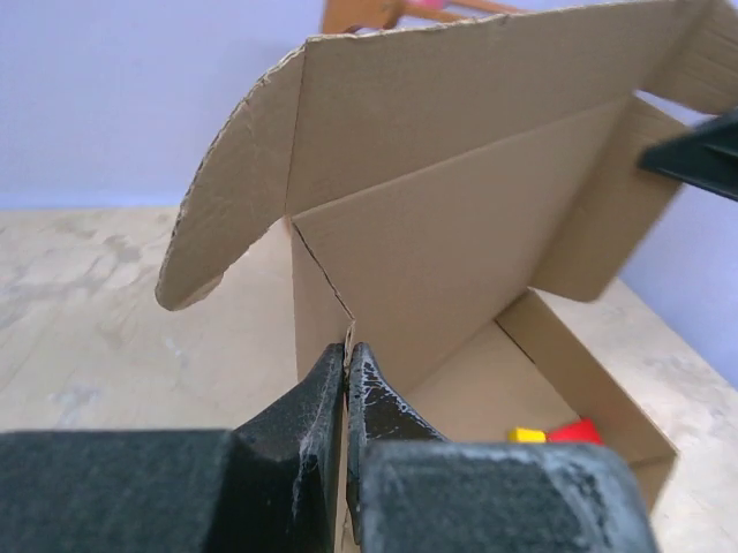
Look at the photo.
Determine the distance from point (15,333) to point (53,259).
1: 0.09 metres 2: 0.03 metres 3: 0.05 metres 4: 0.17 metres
1
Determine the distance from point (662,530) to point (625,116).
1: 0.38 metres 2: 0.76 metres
1
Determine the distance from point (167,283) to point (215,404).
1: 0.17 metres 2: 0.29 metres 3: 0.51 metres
2
